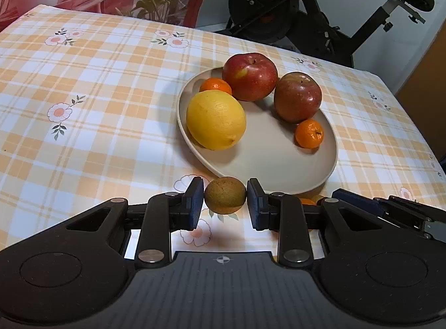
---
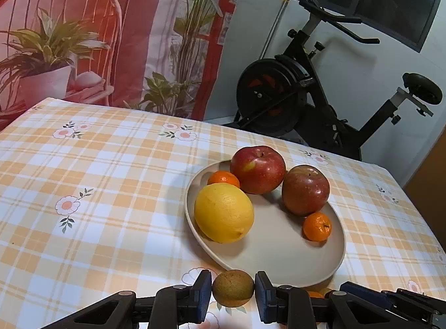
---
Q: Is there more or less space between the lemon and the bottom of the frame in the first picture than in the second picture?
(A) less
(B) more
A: B
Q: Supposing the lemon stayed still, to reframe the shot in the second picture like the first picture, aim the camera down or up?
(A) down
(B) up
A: A
